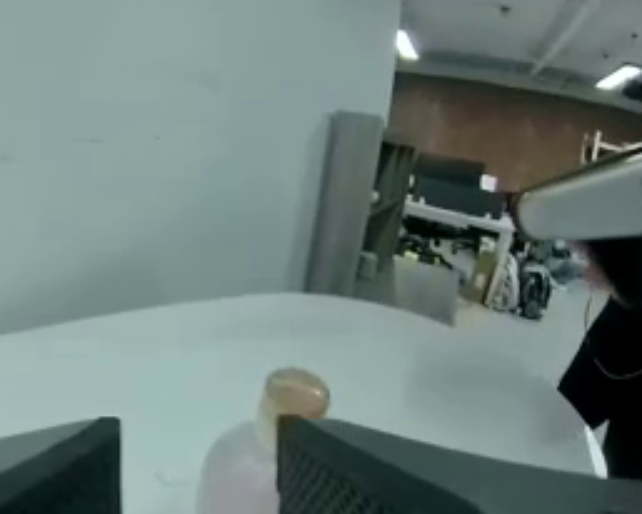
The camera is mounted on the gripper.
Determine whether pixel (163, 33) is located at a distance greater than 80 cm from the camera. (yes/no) no
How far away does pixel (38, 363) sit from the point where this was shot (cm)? about 26.3 cm
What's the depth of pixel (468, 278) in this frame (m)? about 2.812 m
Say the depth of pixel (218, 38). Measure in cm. about 50.7 cm
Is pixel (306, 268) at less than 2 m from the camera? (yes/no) yes
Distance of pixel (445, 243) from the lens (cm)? about 374.8 cm
